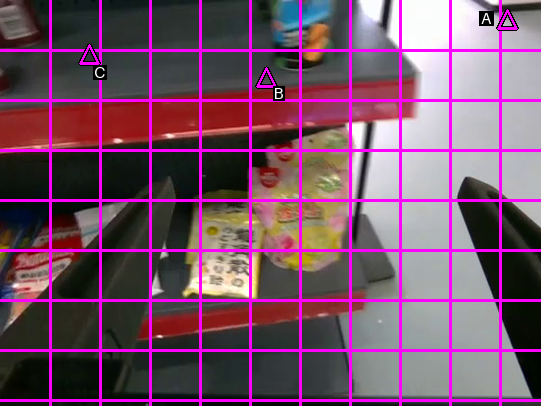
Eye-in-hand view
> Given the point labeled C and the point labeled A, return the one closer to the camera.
The point labeled C
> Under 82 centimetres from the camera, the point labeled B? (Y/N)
Y
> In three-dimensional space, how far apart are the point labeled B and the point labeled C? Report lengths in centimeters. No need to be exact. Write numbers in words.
Twenty-three centimetres
